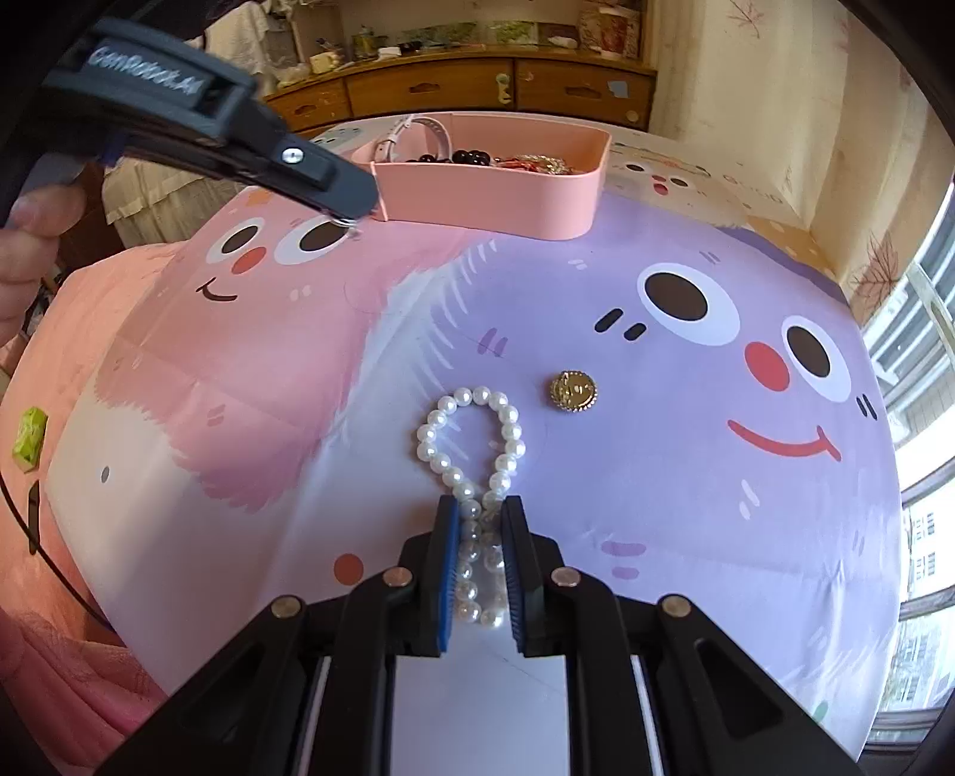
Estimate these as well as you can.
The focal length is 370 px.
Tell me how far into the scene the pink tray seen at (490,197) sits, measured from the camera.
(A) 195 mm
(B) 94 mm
A
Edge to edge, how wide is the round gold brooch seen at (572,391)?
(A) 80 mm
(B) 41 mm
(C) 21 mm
C
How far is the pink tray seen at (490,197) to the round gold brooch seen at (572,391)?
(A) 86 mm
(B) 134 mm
B
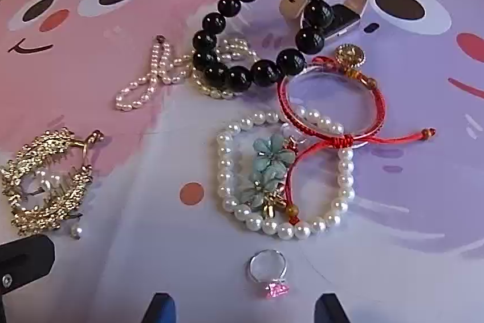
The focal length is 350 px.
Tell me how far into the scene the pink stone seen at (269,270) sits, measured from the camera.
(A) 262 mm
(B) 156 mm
B
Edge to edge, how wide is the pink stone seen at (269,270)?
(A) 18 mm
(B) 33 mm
A
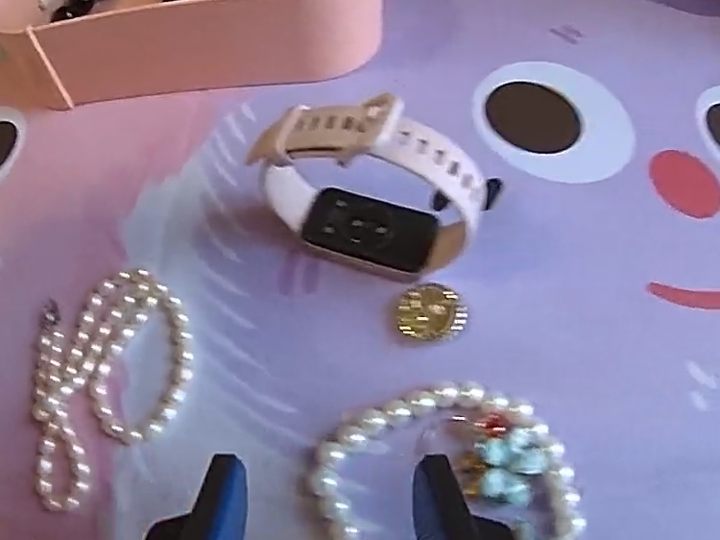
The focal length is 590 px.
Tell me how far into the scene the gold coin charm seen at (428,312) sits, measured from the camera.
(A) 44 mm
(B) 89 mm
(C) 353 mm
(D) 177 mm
D
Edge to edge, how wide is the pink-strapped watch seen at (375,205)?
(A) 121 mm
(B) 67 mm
B
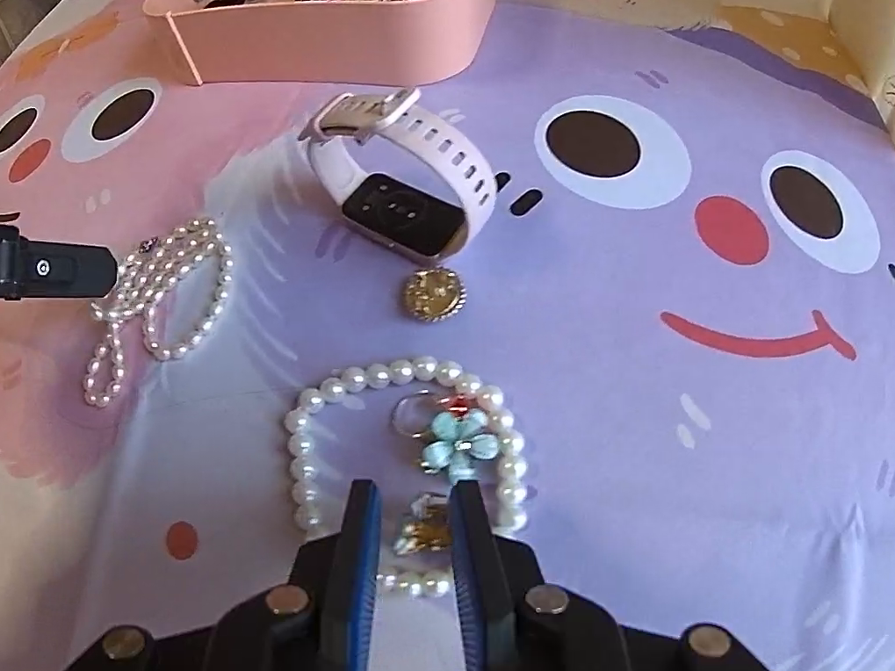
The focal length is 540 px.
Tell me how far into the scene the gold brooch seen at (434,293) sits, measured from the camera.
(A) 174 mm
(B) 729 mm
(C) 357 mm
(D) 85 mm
A
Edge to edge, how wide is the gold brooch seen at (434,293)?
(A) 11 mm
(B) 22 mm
B
